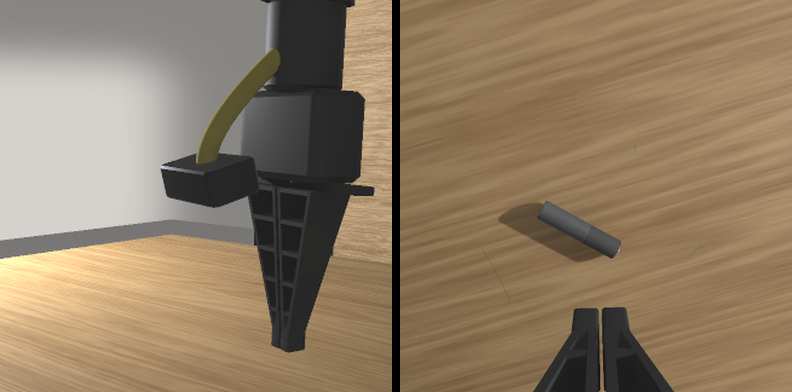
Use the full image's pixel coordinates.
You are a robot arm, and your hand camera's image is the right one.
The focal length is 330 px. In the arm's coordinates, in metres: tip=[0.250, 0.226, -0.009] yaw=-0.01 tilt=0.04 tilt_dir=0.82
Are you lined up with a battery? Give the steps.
Battery: pixel (579, 230)
Spot straight below the gripper: (596, 270)
Offset right in the image: about -0.008 m
Offset up in the image: about 0.026 m
Image right, in the arm's axes = (cos(yaw), sin(yaw)) = (cos(-0.01), sin(-0.01)) = (1.000, -0.010)
Image up, in the arm's axes = (-sin(yaw), cos(yaw)) = (0.010, 1.000)
Move = offset right * image right + offset up * image up = -0.008 * (1.000, -0.010) + 0.026 * (0.010, 1.000) = (-0.008, 0.026) m
Target = tip + move = (0.250, 0.226) + (-0.008, 0.026) = (0.242, 0.252) m
Length of the move = sqrt((-0.008)^2 + 0.026^2) = 0.027 m
Lined up (within 0.02 m)? 0.027 >= 0.02, so no
